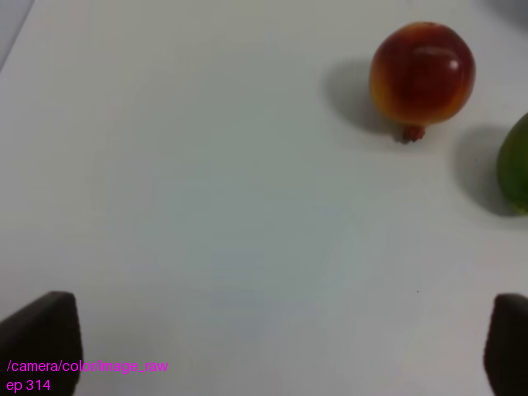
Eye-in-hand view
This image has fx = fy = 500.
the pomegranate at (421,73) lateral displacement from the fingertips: right 111 mm
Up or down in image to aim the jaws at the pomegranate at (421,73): up
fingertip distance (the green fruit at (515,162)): 296 mm
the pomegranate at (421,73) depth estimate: 371 mm
